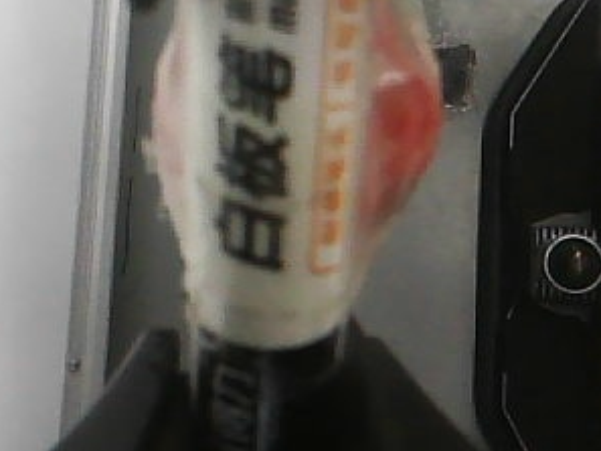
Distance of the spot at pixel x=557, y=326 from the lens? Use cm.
Around 90.6 cm.
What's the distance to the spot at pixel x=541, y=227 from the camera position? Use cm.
Around 88.9 cm.
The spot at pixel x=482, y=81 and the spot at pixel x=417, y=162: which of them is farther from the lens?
The spot at pixel x=482, y=81.
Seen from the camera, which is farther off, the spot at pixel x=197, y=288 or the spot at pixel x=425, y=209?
The spot at pixel x=425, y=209.
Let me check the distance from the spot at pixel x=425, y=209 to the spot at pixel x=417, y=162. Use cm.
Around 96.6 cm.
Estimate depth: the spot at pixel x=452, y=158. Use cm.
Around 106.1 cm.
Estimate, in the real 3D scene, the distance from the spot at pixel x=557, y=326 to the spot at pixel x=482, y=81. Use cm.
Around 28.9 cm.
